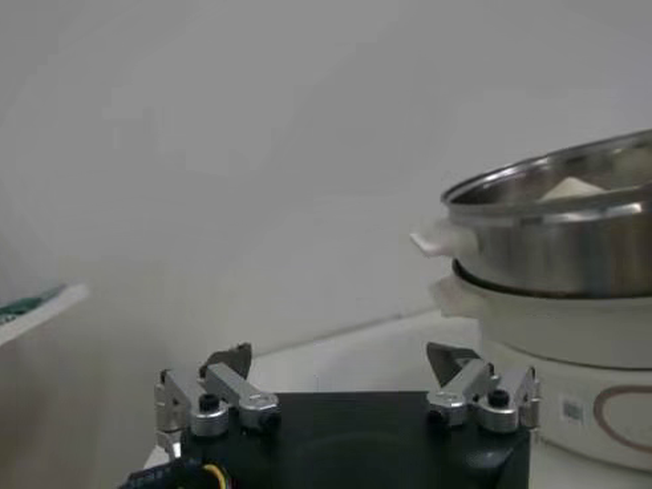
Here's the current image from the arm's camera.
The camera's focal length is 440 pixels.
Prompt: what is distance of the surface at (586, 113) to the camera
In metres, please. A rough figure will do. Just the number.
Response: 0.68

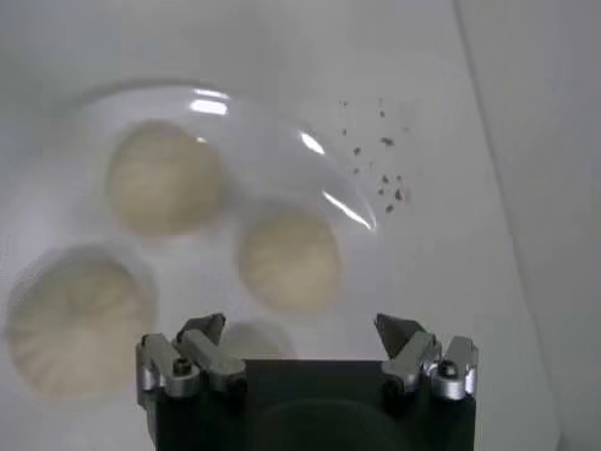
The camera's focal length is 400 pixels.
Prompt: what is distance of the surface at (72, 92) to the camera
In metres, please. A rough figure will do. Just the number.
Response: 0.29

